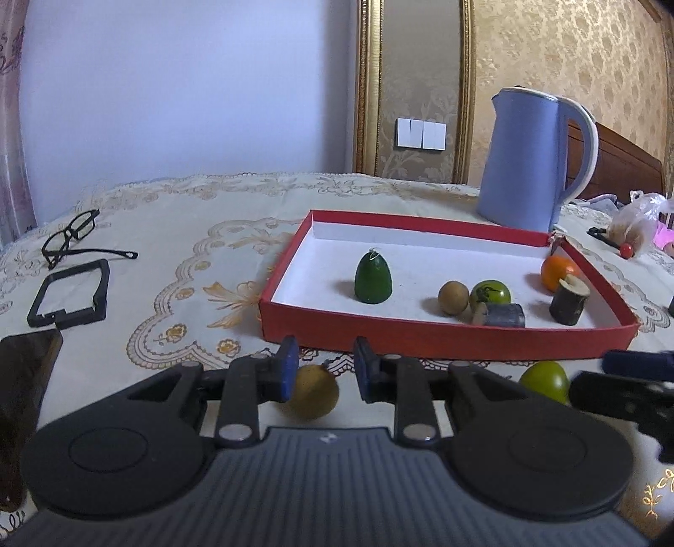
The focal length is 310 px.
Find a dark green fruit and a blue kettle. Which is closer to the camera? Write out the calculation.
Dark green fruit: at (373, 274), depth ≈ 24.2 cm
Blue kettle: at (522, 192), depth ≈ 40.7 cm
Compare the depths: 24.2 < 40.7
Closer to the camera: dark green fruit
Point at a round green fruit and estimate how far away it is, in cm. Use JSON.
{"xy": [546, 378], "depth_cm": 13.7}
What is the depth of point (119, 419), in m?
0.056
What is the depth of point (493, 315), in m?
0.183
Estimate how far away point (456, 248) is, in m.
0.342
